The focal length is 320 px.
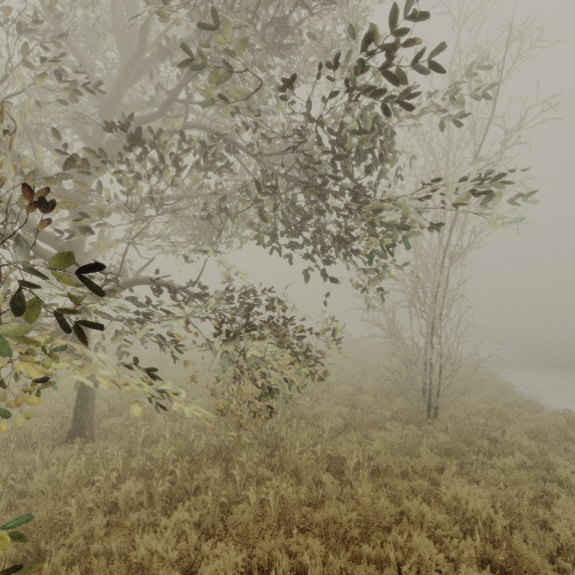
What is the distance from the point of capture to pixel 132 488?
5.17m

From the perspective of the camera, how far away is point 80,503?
449 cm

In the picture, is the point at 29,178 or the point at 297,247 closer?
the point at 29,178

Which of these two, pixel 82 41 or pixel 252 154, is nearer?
pixel 252 154

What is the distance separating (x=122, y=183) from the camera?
4.33 m

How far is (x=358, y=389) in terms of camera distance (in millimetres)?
13484

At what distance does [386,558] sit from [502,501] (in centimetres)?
259

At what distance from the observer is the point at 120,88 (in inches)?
269

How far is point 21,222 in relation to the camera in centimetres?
527

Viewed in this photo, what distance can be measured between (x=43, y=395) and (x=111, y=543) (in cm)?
687

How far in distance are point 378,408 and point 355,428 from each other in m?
1.47

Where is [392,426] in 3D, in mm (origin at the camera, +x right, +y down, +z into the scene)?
(2965, 3957, 9165)

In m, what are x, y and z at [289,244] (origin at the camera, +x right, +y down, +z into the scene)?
(0.03, -0.82, 6.19)

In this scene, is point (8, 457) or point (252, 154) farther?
point (8, 457)

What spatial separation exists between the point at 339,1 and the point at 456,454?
1136 cm

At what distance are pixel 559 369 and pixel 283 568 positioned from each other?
1202 inches

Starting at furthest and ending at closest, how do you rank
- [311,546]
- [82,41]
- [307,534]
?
[82,41]
[307,534]
[311,546]

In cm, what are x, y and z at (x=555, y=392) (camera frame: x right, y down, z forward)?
(1426, 564, 1766)

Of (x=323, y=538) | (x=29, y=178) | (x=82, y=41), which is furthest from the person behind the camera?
(x=82, y=41)

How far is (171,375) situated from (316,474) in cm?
799

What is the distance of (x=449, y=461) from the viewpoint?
7688 millimetres

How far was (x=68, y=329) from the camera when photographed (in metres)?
2.01

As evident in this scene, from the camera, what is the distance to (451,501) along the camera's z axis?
5.72m
